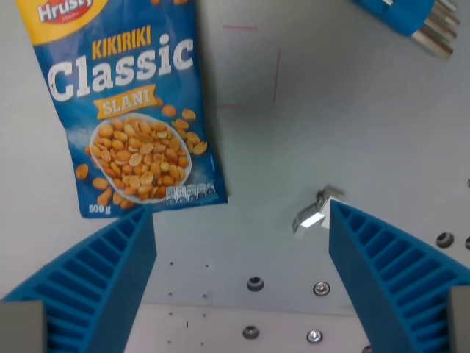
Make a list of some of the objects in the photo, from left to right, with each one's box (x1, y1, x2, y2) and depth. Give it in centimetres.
1. blue peanut bag: [17, 0, 227, 218], 35.8 cm
2. silver metal bracket: [292, 186, 344, 239], 41.9 cm
3. blue plug connector: [355, 0, 460, 60], 37.0 cm

